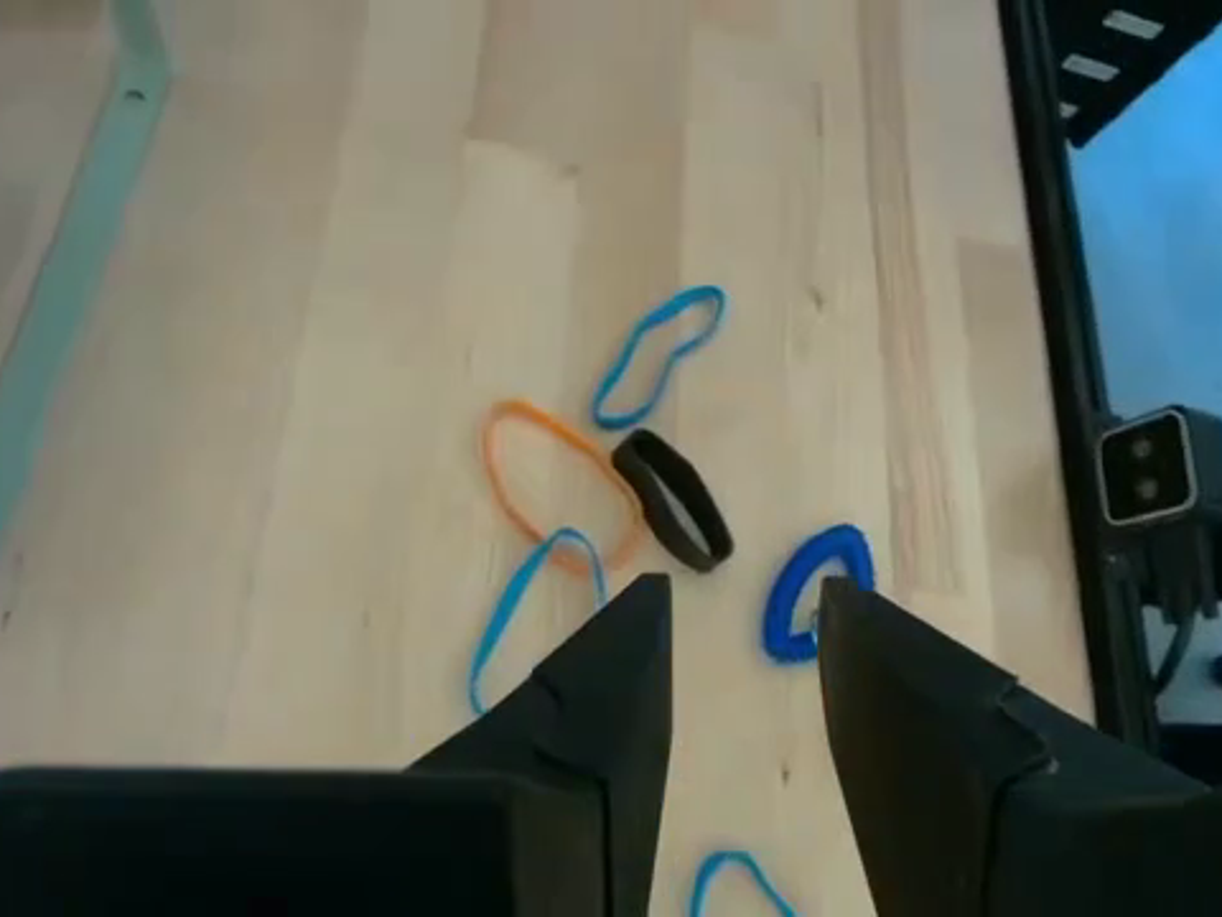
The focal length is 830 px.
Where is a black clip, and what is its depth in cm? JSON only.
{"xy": [673, 500], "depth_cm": 30.6}
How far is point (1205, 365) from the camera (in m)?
1.601
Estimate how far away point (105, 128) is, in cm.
29.5
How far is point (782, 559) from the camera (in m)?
0.321
